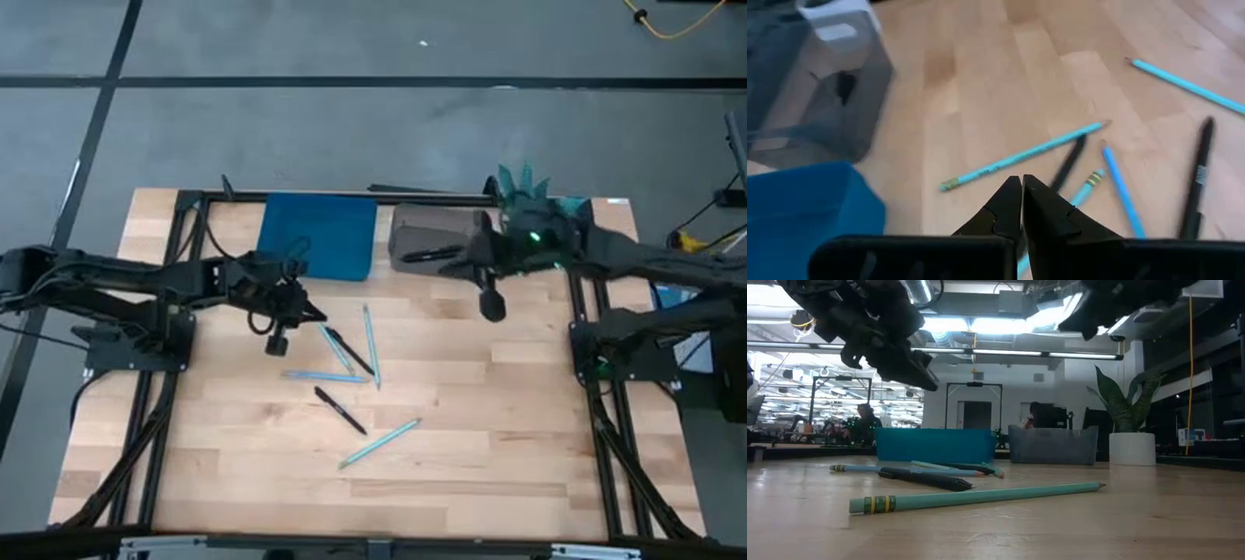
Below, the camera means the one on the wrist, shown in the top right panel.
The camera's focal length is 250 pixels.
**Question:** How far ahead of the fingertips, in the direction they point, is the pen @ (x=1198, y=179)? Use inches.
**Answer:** 3.6 in

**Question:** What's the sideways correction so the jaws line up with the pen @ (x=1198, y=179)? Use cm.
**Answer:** 15.9 cm to the right

